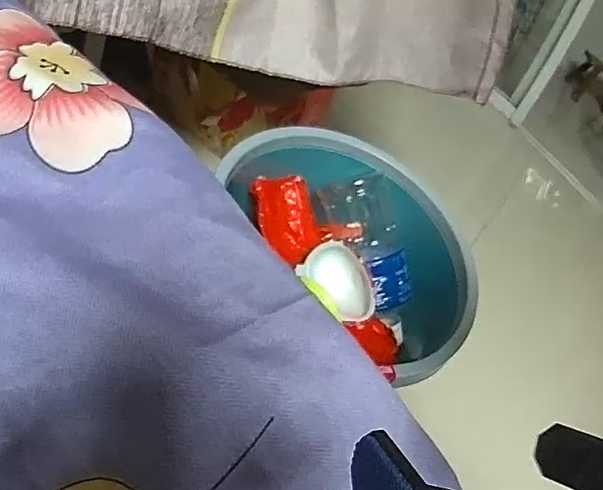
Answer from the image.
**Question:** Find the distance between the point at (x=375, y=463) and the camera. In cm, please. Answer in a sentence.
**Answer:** The point at (x=375, y=463) lies at roughly 10.4 centimetres from the camera.

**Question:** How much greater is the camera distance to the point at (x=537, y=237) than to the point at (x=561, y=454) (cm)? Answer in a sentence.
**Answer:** Seen from the camera, the point at (x=537, y=237) lies further off than the point at (x=561, y=454) by about 114.1 centimetres.

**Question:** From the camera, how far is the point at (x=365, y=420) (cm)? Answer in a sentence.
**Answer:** Looking through the camera, the point at (x=365, y=420) is about 22.4 centimetres away.

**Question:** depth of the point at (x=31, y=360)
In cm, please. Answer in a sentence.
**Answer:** The camera's distance to the point at (x=31, y=360) comes out to 18.4 centimetres.

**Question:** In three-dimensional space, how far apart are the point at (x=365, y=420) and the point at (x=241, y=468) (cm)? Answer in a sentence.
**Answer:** Measured point to point, the point at (x=365, y=420) and the point at (x=241, y=468) are 6.4 centimetres apart.

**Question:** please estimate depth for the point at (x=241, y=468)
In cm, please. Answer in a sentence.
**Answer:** The z-distance from the camera to the point at (x=241, y=468) is 19.1 centimetres.

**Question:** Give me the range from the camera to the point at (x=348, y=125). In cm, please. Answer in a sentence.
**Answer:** From the lens, the point at (x=348, y=125) is about 126.5 centimetres away.

